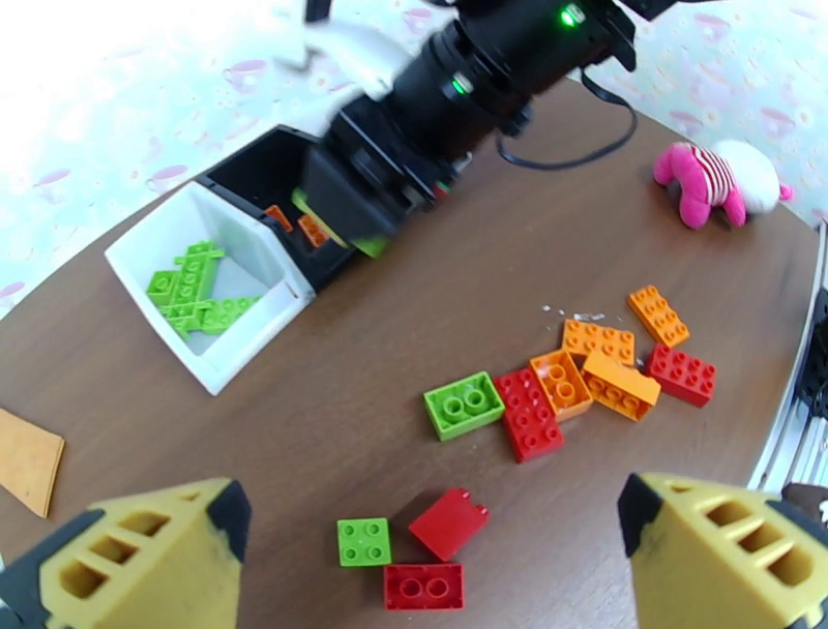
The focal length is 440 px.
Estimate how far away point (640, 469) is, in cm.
27.6
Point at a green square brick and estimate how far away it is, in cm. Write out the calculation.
Position in the image: (464, 405)
Endpoints: (431, 418), (496, 393)
Size in pixels = √((496 - 431)² + (418 - 393)²) = 70 px
Real size ≈ 5.0 cm
Distance from the camera = focal length × real size / size in pixels = 440 × 5.0 / 70 = 31.4 cm
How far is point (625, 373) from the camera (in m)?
0.293
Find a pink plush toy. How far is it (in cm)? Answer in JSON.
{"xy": [729, 175], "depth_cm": 41.1}
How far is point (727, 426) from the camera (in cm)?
28.7
